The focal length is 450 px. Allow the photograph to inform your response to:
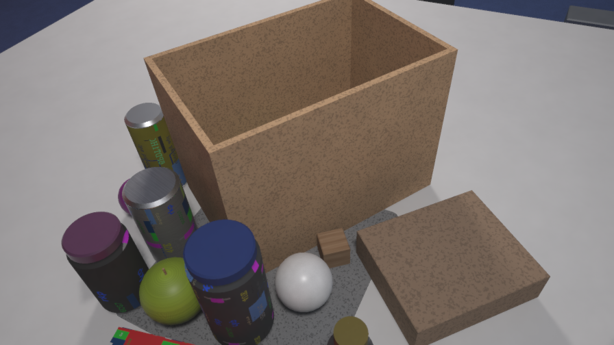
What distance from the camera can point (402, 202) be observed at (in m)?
0.637

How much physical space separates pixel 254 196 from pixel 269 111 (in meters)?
0.231

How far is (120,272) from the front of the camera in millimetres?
488

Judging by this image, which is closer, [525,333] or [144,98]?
[525,333]

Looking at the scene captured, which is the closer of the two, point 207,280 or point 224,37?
point 207,280

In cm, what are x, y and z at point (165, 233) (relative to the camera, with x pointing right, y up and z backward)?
(-16.6, -7.1, -53.0)

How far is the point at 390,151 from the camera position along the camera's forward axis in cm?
55.3

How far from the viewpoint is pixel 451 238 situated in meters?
0.534

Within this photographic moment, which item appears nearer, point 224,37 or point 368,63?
point 224,37

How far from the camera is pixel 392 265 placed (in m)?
0.512

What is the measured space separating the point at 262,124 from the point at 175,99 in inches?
8.76

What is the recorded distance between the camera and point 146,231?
528 millimetres

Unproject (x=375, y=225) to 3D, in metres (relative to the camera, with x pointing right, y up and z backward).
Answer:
(0.084, -0.065, -0.553)

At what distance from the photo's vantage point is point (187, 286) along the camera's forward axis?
1.606 ft

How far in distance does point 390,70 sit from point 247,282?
1.167 ft

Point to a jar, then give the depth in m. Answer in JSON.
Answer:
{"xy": [229, 282], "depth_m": 0.405}

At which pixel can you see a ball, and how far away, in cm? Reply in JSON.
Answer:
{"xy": [303, 282], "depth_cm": 48.5}

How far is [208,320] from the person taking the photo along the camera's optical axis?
0.464 m

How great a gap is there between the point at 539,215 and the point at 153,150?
1.735 feet

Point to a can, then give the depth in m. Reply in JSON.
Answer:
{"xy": [160, 211], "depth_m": 0.504}
